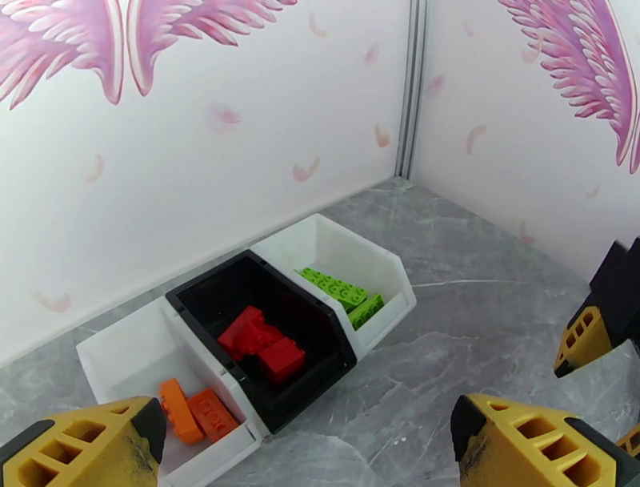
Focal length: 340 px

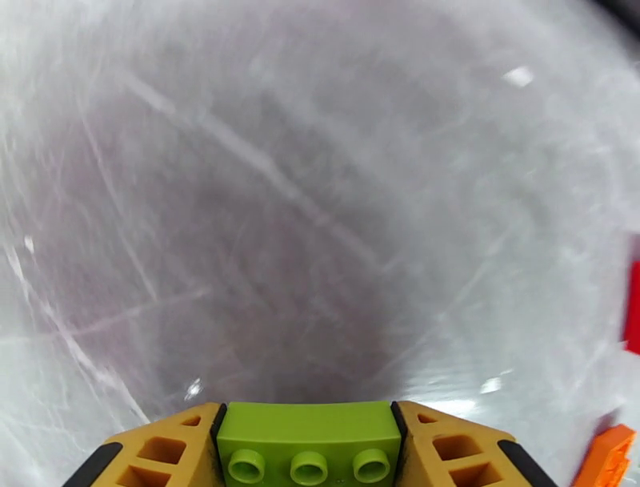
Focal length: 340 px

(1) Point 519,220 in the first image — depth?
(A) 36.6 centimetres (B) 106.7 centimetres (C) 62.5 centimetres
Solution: (C) 62.5 centimetres
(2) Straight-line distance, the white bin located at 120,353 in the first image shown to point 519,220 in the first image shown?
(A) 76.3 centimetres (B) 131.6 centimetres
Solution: (A) 76.3 centimetres
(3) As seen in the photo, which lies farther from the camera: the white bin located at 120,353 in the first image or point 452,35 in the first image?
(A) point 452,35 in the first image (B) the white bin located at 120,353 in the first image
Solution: (A) point 452,35 in the first image
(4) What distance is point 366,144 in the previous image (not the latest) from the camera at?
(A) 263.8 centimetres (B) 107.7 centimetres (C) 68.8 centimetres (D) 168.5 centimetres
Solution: (C) 68.8 centimetres
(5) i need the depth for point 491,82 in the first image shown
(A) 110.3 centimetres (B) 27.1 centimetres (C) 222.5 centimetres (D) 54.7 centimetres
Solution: (D) 54.7 centimetres
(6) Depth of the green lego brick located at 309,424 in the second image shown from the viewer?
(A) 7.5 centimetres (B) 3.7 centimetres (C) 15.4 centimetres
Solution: (A) 7.5 centimetres
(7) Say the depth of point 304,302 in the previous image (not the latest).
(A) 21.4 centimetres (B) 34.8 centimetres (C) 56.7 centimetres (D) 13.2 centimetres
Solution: (B) 34.8 centimetres
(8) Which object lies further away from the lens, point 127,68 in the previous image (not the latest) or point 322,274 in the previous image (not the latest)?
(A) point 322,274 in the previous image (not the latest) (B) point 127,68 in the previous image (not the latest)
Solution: (A) point 322,274 in the previous image (not the latest)
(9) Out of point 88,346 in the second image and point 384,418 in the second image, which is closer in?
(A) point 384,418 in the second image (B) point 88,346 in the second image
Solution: (A) point 384,418 in the second image
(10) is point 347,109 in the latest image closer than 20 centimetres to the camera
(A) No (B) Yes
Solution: (B) Yes
